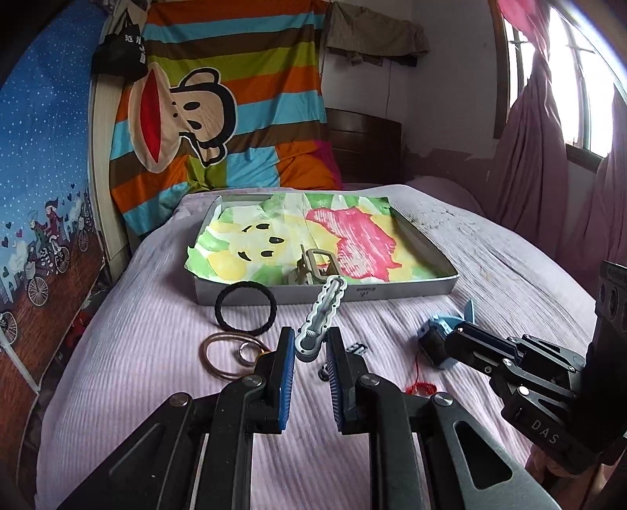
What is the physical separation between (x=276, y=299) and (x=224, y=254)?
0.11m

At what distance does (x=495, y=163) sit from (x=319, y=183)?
3.165 ft

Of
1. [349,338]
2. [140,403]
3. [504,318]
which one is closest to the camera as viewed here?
[140,403]

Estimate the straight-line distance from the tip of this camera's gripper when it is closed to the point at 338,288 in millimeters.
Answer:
32

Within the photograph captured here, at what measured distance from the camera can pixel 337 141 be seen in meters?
1.50

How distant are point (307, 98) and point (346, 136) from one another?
0.41 metres

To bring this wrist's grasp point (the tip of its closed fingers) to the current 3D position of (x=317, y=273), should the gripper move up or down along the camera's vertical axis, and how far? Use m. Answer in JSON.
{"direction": "up", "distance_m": 0.035}

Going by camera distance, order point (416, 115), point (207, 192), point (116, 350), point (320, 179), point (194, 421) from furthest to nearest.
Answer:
1. point (416, 115)
2. point (320, 179)
3. point (207, 192)
4. point (116, 350)
5. point (194, 421)

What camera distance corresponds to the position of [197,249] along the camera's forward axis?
0.26 metres

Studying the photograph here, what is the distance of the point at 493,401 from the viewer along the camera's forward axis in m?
0.17

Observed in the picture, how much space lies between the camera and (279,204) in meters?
0.43

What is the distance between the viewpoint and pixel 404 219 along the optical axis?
441 mm

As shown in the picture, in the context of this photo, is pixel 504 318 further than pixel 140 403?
Yes

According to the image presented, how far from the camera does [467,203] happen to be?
1.00 m

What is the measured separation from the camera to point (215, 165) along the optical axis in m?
1.12

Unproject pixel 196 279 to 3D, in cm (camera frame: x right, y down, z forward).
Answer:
(-11.0, 0.6, 21.8)

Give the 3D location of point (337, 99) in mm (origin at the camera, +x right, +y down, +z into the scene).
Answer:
(197, -1235, 1384)

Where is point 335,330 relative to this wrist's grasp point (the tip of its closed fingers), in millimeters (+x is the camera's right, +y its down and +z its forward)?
(13, -7, -15)

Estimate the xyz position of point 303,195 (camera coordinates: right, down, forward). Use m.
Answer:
(-0.012, -0.147, 0.441)

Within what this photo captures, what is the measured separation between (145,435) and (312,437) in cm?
12.6

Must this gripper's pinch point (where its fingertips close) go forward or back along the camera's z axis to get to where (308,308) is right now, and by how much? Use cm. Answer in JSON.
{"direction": "forward", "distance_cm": 12.5}

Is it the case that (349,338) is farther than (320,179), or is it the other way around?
(320,179)

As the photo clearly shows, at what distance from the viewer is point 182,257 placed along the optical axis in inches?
11.50

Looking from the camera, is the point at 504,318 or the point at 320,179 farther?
the point at 320,179

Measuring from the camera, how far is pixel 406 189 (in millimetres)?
587

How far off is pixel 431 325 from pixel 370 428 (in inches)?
7.33

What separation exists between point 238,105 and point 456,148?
134.7cm
